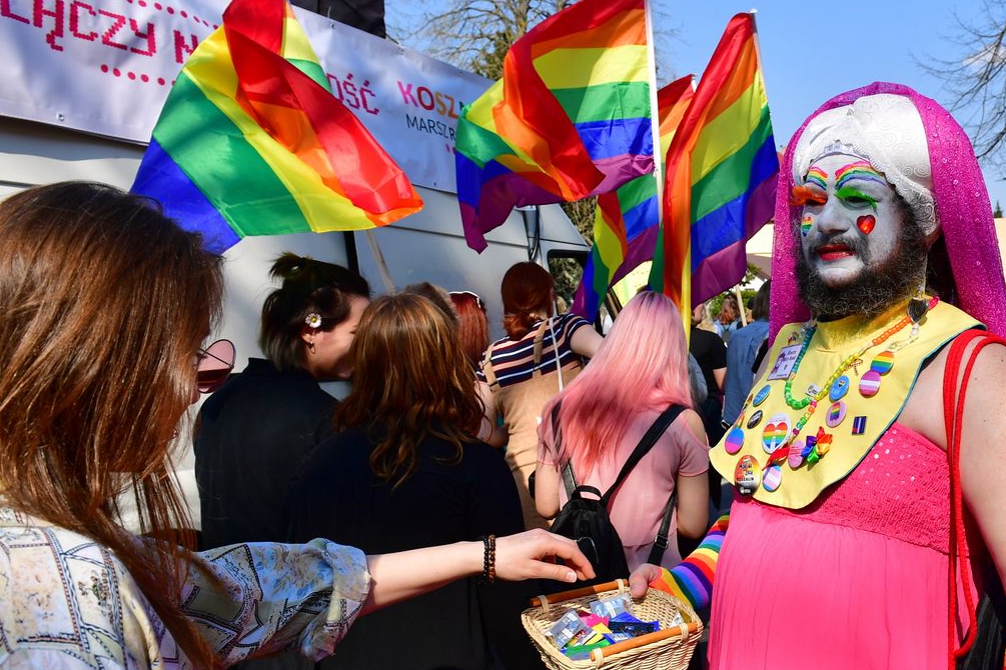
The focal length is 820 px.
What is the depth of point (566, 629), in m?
1.90
